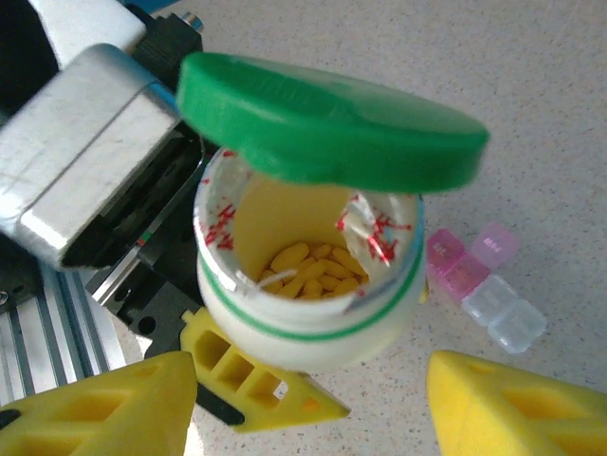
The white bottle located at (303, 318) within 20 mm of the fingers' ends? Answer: no
